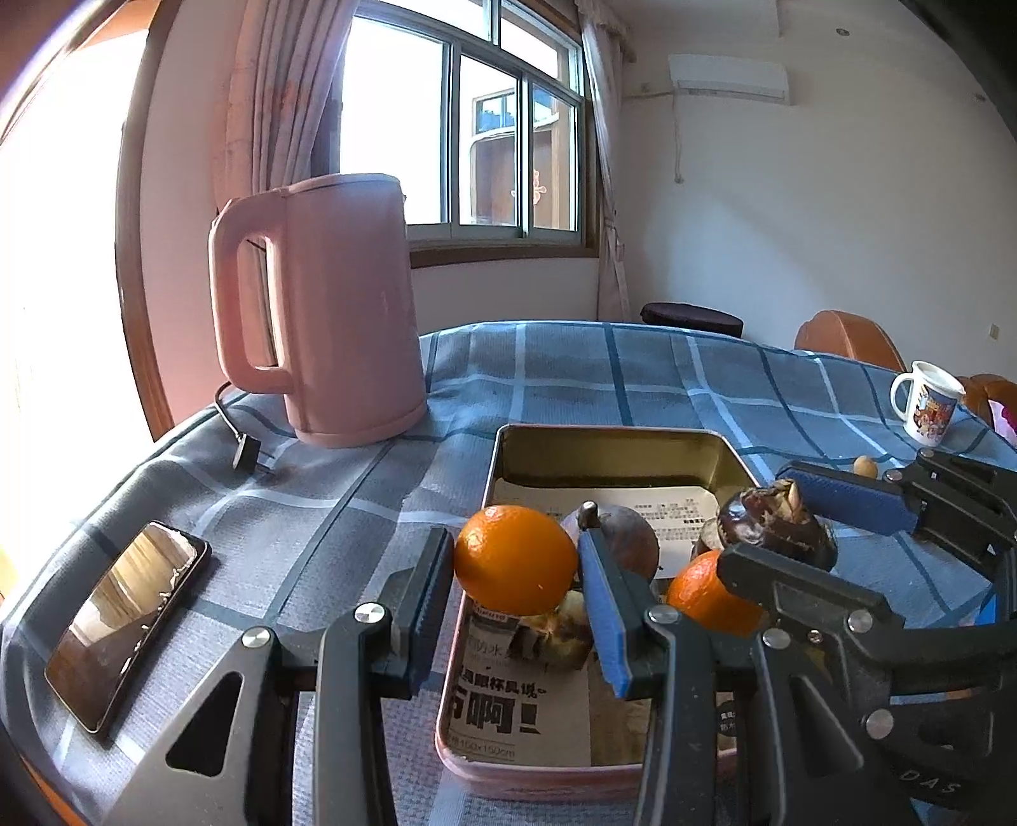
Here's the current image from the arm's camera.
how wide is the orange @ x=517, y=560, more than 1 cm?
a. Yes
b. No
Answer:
a
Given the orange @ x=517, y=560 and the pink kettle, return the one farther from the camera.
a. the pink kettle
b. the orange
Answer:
a
